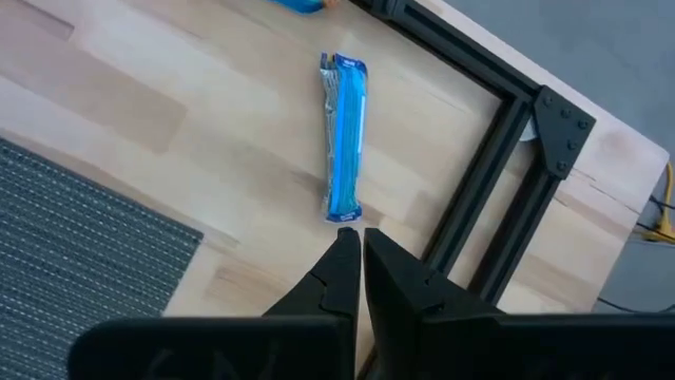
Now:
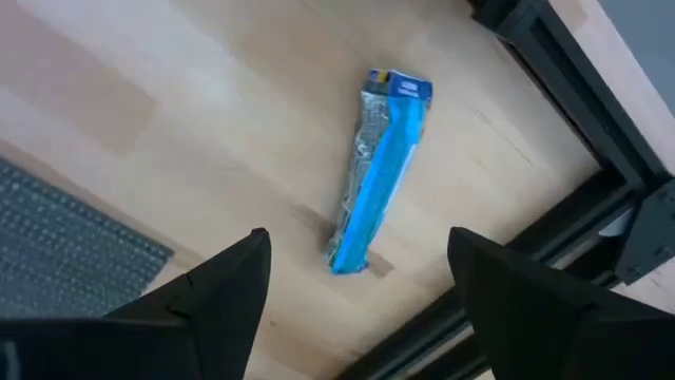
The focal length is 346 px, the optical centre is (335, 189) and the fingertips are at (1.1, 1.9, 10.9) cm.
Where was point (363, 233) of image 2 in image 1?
[347, 172]
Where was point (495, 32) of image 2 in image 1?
[384, 13]
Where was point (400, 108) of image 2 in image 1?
[346, 72]
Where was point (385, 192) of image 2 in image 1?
[354, 133]
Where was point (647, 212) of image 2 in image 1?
[541, 114]
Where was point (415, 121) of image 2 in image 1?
[358, 80]
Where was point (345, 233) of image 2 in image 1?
[334, 171]
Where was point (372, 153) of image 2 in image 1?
[336, 106]
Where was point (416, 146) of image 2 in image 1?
[365, 97]
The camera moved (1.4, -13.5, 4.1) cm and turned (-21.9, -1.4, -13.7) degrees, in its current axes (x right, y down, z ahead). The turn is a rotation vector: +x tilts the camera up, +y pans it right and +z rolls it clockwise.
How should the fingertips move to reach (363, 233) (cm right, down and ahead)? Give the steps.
Match in image 1: (347, 172)
Lens distortion: small
With the camera's turn undone = (347, 172) rotated by (21.9, 1.4, 13.7) degrees = (378, 36)
Parallax in y = 36 - 233 = -197 px
Pixels from centre = 36 - 189 = -153 px
Depth = (focal length × move down - pixels from centre × move ahead) / parallax = (346 × (-13.5) - (-153) × 4.1) / (-197) = (-4671 - (-627.3)) / (-197) = -4043.7 / (-197) = 20.5 cm
Right of the camera = (x - centre x) × depth / focal length = (363 - 335) × 20.5 / 346 = 1.7 cm
Down from the camera = (y - centre y) × depth / focal length = (233 - 189) × 20.5 / 346 = 2.6 cm
From the fingertips = (right, down, depth) - fingertips = (1.7, 2.6, 20.5) - (1.1, 1.9, 10.9) = (0.6, 0.7, 9.6) cm
Between the fingers? no
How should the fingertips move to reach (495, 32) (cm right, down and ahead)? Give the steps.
Match in image 1: (384, 13)
Lens distortion: small
With the camera's turn undone = (384, 13) rotated by (21.9, 1.4, 13.7) degrees = (485, -180)
Parallax in y = -180 - 32 = -212 px
Pixels from centre = -180 - 189 = -369 px
Depth = (focal length × move down - pixels from centre × move ahead) / parallax = (346 × (-13.5) - (-369) × 4.1) / (-212) = (-4671 - (-1512.9)) / (-212) = -3158.1 / (-212) = 14.9 cm
Right of the camera = (x - centre x) × depth / focal length = (495 - 335) × 14.9 / 346 = 6.9 cm
Down from the camera = (y - centre y) × depth / focal length = (32 - 189) × 14.9 / 346 = -6.8 cm
From the fingertips = (right, down, depth) - fingertips = (6.9, -6.8, 14.9) - (1.1, 1.9, 10.9) = (5.8, -8.7, 4.0) cm
Between the fingers? no
